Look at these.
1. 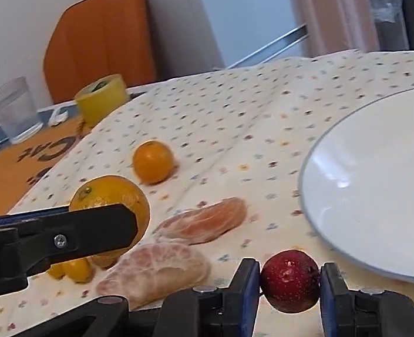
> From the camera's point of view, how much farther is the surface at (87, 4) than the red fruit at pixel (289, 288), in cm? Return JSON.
{"estimate_cm": 116.5}
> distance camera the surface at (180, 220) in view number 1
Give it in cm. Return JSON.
{"estimate_cm": 32.0}
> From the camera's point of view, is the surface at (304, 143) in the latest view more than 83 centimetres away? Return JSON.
{"estimate": false}
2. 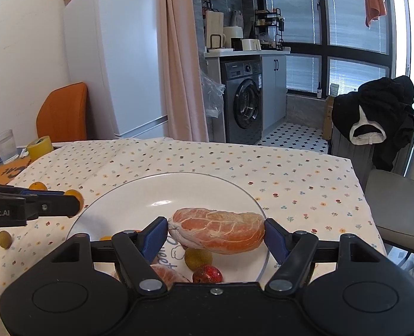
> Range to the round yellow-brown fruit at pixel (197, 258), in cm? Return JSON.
{"estimate_cm": 17.3}
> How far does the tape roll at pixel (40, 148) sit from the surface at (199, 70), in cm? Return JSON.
{"estimate_cm": 97.7}
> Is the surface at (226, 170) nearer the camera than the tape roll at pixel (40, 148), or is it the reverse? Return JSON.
{"estimate": "surface at (226, 170)"}
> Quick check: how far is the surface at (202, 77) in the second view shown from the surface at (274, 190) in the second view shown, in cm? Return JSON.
{"estimate_cm": 122.4}
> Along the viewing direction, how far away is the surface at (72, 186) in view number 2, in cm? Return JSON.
{"estimate_cm": 35.2}
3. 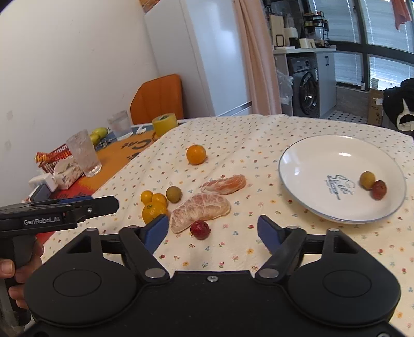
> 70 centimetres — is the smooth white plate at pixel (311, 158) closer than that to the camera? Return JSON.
{"estimate": true}
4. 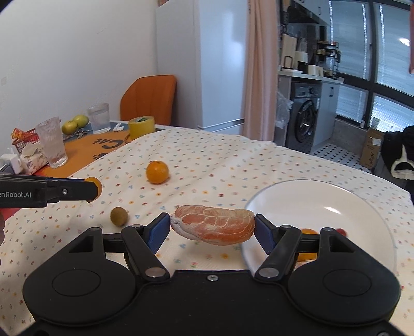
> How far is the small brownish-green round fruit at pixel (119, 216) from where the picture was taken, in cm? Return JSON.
{"estimate_cm": 23.9}
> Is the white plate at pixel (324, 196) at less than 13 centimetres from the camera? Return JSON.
{"estimate": false}
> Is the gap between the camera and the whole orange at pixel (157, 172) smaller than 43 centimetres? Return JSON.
{"estimate": true}
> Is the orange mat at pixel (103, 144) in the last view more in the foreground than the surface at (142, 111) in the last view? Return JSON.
{"estimate": true}
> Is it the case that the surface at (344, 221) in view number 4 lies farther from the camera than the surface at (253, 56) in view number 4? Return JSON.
{"estimate": false}
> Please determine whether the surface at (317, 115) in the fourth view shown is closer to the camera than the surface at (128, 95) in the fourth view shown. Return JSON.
{"estimate": false}
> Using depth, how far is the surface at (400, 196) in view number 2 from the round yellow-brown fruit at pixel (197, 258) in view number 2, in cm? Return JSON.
{"estimate_cm": 91.4}
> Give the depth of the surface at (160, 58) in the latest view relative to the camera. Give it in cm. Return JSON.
{"estimate_cm": 112.7}
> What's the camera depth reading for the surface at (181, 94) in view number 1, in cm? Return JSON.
{"estimate_cm": 61.5}
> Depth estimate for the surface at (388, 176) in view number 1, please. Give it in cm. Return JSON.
{"estimate_cm": 29.3}
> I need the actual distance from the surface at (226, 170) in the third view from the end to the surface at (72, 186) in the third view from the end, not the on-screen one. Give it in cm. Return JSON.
{"estimate_cm": 28.1}
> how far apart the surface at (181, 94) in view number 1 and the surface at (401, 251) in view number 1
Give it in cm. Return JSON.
{"estimate_cm": 43.5}
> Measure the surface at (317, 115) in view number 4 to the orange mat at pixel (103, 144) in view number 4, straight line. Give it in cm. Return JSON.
{"estimate_cm": 198.8}
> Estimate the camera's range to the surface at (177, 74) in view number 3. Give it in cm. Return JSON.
{"estimate_cm": 109.9}
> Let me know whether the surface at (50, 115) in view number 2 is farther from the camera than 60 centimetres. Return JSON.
{"estimate": true}
